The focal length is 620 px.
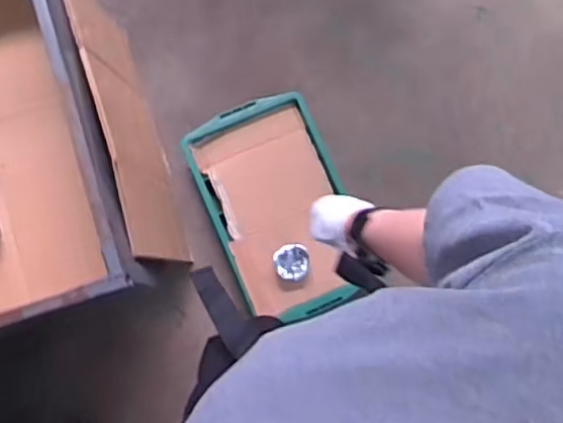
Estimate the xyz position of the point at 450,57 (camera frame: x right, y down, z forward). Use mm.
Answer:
(462, -422, 1703)

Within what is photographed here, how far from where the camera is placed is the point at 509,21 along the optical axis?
5.500 ft

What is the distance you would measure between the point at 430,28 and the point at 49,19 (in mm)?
1097

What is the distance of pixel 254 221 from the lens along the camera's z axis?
1481 millimetres

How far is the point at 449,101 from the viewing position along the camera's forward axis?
5.580 feet

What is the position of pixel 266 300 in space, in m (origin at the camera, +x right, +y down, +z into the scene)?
(-0.035, 0.201, 1.415)

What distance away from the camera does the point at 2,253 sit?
3.728 ft

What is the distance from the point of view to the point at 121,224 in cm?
117.3

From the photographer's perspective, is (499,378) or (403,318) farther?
(403,318)

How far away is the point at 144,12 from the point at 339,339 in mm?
1520

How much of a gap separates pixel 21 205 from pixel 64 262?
0.131 metres

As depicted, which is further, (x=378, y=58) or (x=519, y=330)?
(x=378, y=58)

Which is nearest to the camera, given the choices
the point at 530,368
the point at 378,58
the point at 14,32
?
the point at 530,368

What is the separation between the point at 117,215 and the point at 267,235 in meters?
0.407

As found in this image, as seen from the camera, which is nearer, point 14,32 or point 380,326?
point 380,326

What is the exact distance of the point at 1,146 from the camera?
1174 millimetres

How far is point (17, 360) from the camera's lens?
4.445 ft

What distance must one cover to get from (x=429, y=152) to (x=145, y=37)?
815 mm

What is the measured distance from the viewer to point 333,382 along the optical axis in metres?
0.296

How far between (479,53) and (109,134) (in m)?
1.031

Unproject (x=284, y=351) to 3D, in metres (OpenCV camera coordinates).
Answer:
(0.002, 0.078, 0.346)

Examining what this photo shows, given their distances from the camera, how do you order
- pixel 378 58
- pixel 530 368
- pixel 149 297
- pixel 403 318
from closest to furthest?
1. pixel 530 368
2. pixel 403 318
3. pixel 149 297
4. pixel 378 58

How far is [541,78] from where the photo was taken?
165.8cm
